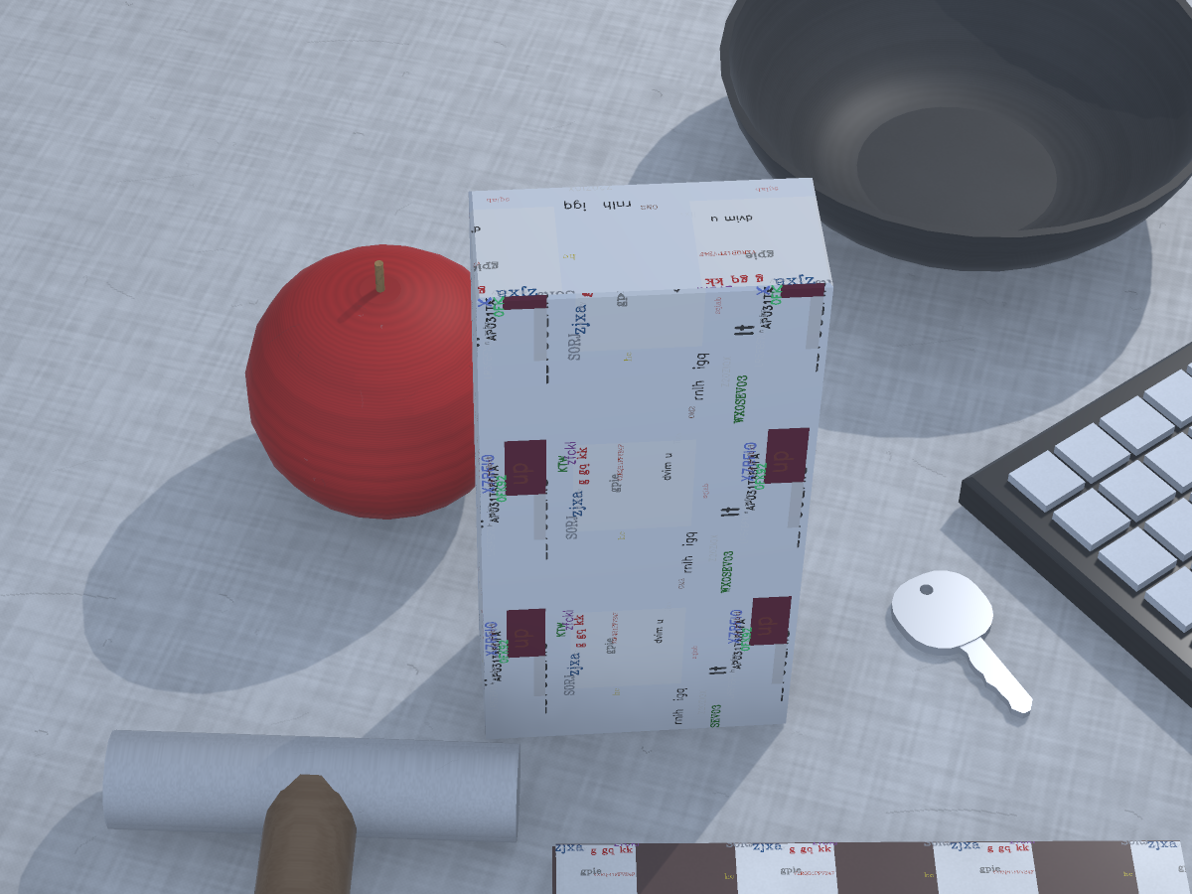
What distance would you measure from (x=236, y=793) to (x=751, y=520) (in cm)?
15.5

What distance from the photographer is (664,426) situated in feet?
2.253

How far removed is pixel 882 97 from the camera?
96.0cm

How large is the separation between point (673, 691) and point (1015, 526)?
123mm

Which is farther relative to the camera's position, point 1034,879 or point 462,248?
point 462,248

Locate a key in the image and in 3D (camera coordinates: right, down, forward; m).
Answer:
[956,629], at (0.104, 0.053, 0.802)

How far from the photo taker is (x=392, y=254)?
80.3 centimetres

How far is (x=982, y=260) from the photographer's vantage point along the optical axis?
863 mm

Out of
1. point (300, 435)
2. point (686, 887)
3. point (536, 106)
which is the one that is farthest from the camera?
point (536, 106)

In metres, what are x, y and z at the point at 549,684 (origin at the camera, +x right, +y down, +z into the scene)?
(-0.013, 0.065, 0.760)

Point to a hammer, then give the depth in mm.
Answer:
(311, 795), 732 mm

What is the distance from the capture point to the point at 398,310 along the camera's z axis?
2.578 feet

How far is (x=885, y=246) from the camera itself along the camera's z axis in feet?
2.850

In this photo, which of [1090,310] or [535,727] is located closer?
[535,727]

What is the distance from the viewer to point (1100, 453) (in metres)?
0.831

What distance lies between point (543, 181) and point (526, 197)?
0.263m

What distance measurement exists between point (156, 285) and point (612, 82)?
0.182 m

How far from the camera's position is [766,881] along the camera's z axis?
73.4 cm

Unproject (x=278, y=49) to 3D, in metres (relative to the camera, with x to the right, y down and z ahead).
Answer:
(-0.112, -0.141, 0.981)
